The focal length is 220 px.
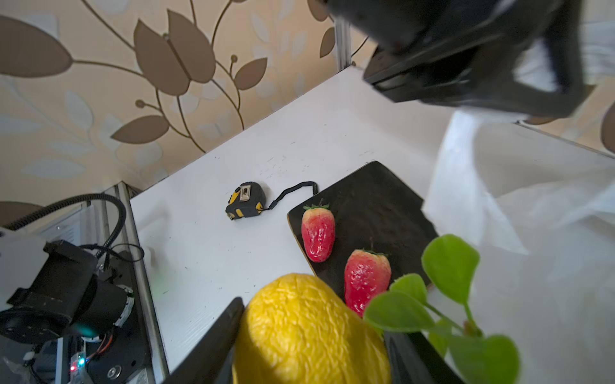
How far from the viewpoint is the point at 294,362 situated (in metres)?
0.065

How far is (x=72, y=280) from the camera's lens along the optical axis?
0.247 meters

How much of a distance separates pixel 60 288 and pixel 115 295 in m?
0.082

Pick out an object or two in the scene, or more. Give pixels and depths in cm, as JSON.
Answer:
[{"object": "lemon", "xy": [309, 328], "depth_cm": 7.1}]

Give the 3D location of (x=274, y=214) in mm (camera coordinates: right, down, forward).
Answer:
(-74, 49, 401)

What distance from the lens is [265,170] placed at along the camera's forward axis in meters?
0.476

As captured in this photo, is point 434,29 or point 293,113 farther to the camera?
point 293,113

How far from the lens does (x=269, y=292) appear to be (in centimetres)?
8.4

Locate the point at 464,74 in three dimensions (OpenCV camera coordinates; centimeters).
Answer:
(6.2, -4.3, 8.9)

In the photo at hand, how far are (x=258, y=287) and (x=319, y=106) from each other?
45.1 cm

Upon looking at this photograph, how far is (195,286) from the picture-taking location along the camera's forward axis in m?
0.341

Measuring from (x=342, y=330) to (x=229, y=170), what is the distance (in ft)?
1.552

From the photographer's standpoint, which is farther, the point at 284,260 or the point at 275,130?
the point at 275,130

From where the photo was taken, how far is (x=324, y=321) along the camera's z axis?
73mm

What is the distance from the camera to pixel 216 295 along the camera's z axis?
1.079 feet

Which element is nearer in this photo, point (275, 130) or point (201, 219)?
point (201, 219)

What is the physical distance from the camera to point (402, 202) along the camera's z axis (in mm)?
354

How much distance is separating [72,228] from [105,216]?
6.3 centimetres
